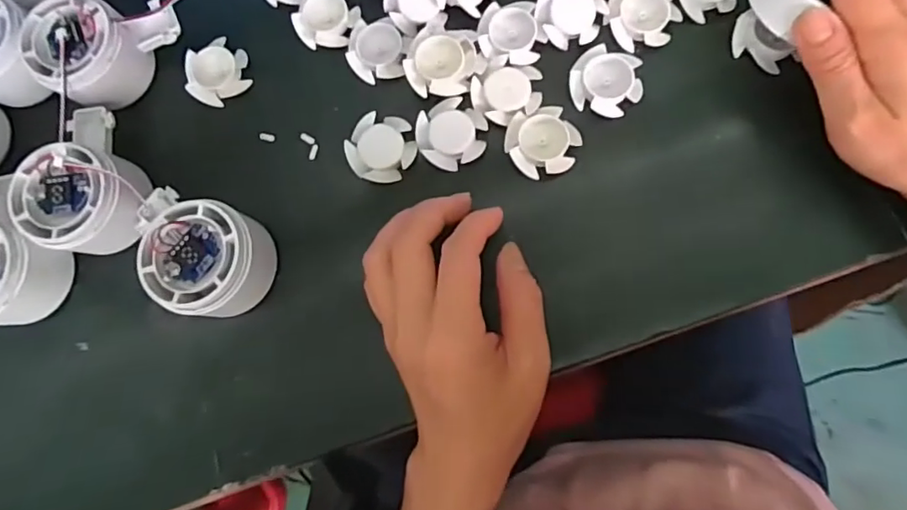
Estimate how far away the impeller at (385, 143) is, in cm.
33.7
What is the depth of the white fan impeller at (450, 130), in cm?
33.2
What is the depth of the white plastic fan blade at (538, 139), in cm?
32.8
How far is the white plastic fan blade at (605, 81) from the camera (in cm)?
33.0
